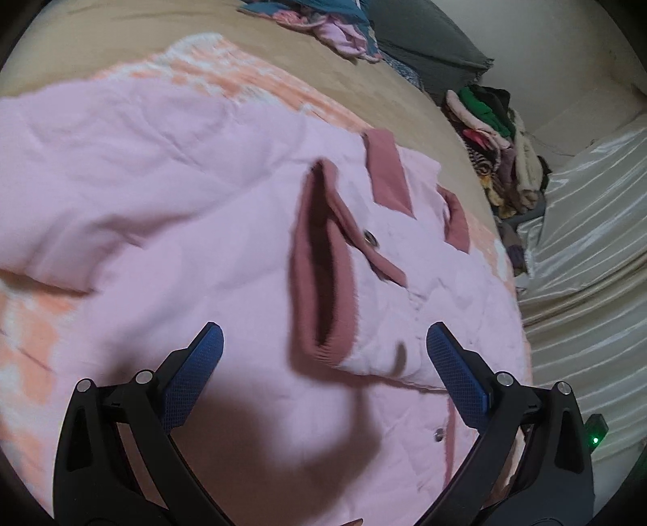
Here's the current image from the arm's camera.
The depth of the surface at column 287, row 365 is 135 millimetres.
The surface at column 244, row 223 lies at roughly 150 millimetres from the camera.
The camera sees the surface at column 197, row 241 at a depth of 126 millimetres.
